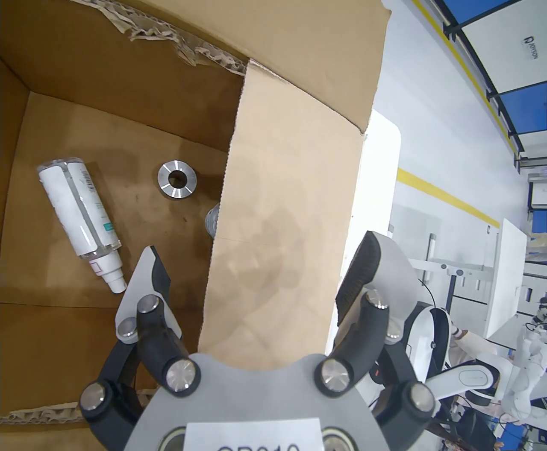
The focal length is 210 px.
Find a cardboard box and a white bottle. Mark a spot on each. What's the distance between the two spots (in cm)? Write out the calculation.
Cardboard box: at (106, 55), depth ~ 15.3 cm
White bottle: at (82, 210), depth ~ 19.7 cm
Offset in the image plane ~ 12.9 cm
Depth offset = 19.7 - 15.3 = 4.4 cm
Distance = sqrt(offset in the image plane**2 + depth offset**2) = sqrt(12.9**2 + 4.4**2) = 13.6 cm
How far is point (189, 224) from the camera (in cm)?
27.8
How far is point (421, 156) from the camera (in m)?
1.676
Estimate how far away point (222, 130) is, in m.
0.243
